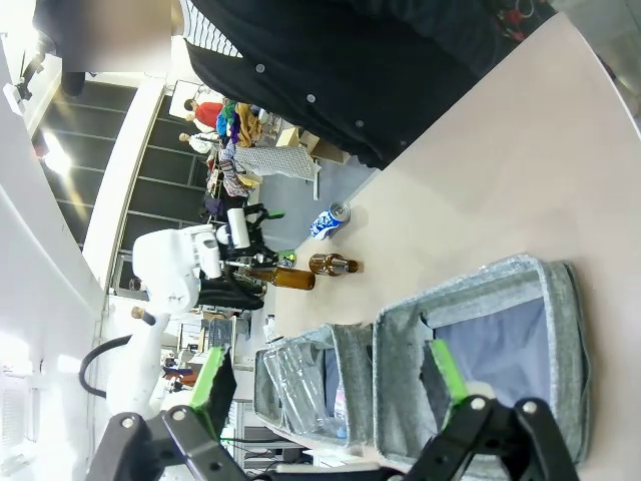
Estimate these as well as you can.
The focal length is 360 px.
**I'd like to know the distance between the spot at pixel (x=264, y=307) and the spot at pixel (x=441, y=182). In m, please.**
4.32 m.

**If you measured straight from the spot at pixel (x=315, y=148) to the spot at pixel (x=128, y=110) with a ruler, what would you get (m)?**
4.36 m.

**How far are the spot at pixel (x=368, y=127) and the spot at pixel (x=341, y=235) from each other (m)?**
0.30 m.

